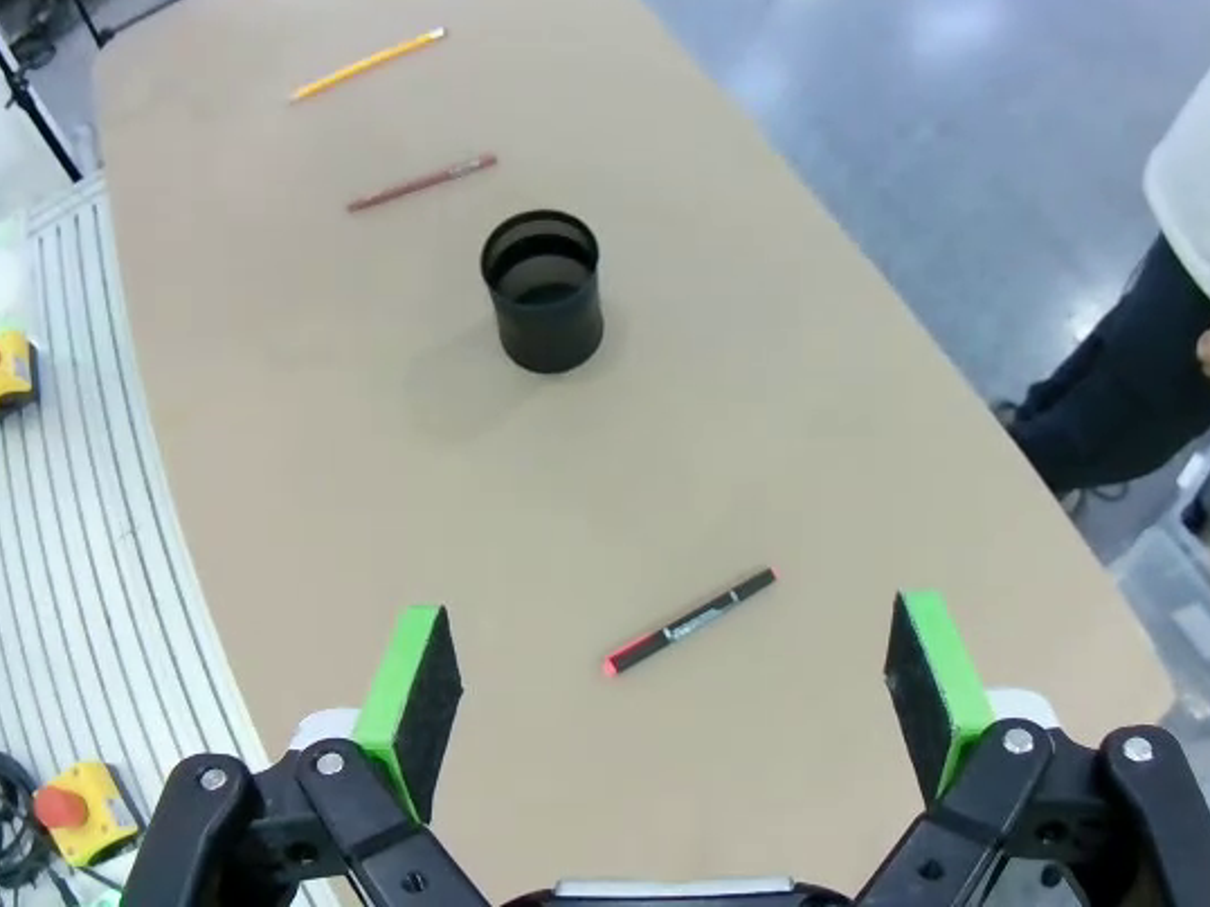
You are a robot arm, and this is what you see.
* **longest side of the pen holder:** 12.0 cm
